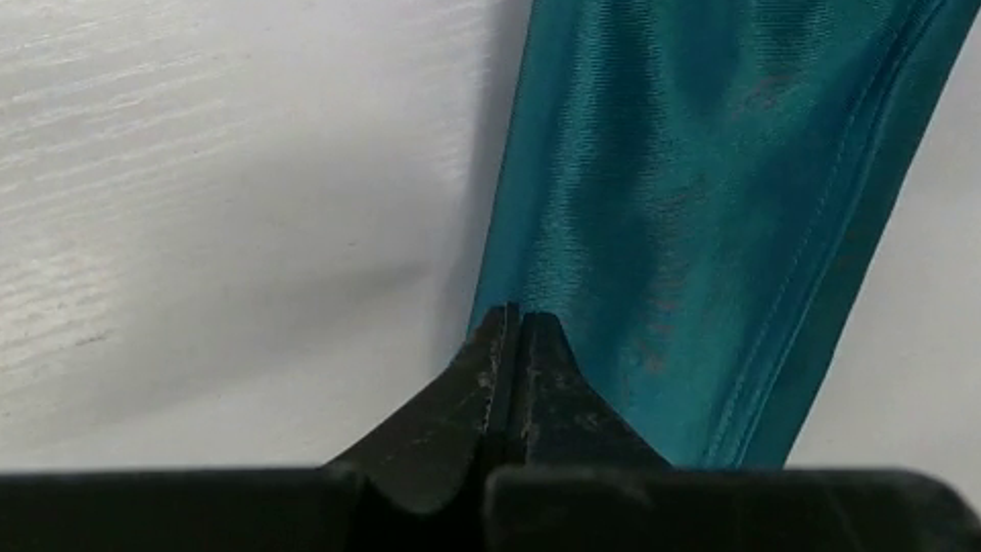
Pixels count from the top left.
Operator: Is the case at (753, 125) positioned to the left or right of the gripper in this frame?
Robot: To reach the case at (753, 125), the hand has to go right.
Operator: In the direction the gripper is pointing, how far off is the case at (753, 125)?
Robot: Only counting the approach direction, the case at (753, 125) is forward of the fingertip plane by 4.1 cm.
